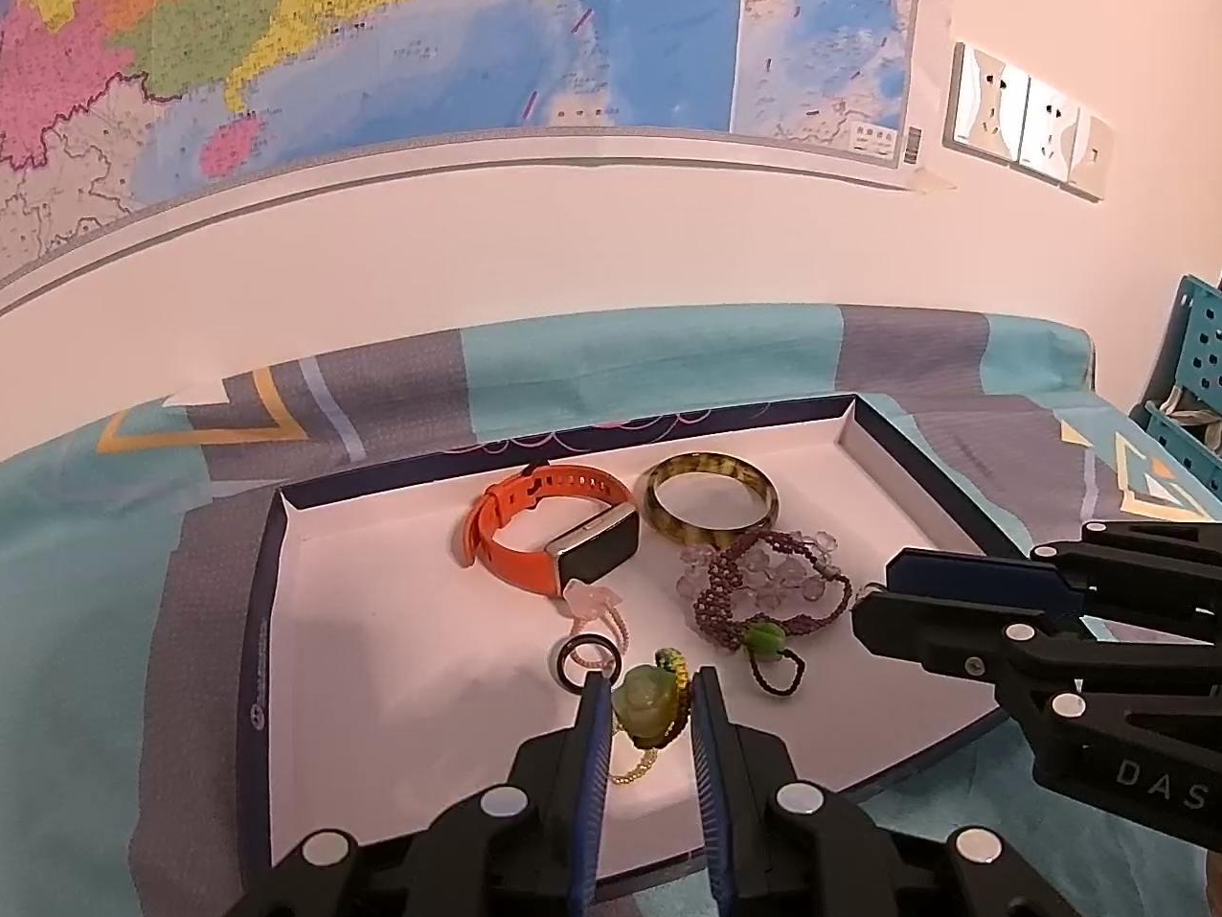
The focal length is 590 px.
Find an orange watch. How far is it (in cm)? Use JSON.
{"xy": [601, 544], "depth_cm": 22.3}
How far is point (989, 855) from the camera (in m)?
0.06
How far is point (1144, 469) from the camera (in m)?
0.34
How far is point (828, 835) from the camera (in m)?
0.07
